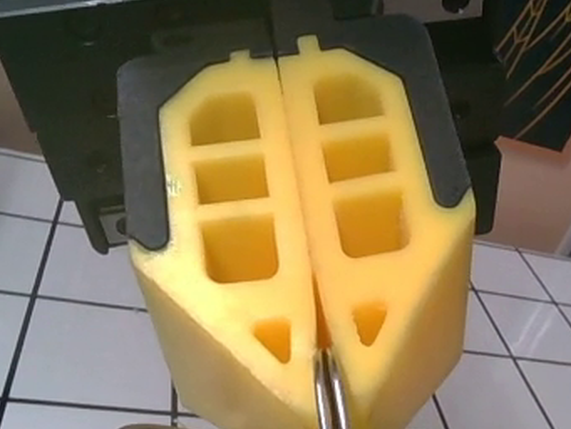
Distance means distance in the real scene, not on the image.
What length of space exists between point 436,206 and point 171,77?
0.049 m

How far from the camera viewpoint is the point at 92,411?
401mm

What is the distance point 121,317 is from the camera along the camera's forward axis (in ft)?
1.581

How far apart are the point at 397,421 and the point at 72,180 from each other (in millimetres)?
92

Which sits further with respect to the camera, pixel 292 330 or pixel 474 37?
pixel 474 37

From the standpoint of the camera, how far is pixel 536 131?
76.6 cm

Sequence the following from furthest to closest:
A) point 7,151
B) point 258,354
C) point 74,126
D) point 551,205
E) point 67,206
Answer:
point 551,205
point 7,151
point 67,206
point 74,126
point 258,354

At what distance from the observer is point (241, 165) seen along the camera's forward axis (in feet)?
0.338

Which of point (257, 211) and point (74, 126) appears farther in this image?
point (74, 126)

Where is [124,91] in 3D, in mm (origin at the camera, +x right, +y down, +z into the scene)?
(-26, -20, 113)

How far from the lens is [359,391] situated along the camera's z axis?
0.082 metres

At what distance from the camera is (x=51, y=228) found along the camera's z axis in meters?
0.553

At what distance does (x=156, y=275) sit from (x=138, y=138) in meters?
0.025

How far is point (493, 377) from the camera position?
1.771 feet

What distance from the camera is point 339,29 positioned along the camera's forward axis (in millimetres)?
116

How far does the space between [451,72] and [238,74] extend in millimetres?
54

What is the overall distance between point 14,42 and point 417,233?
3.29 inches

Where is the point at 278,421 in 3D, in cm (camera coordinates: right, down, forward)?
(-0.1, 2.8, 8.7)

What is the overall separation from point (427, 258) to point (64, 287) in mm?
445

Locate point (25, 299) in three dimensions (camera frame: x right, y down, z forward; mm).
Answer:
(-182, 60, 473)

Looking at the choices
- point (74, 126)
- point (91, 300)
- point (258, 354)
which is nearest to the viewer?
point (258, 354)

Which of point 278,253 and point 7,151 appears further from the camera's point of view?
point 7,151

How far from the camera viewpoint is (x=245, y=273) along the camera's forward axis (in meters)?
0.101
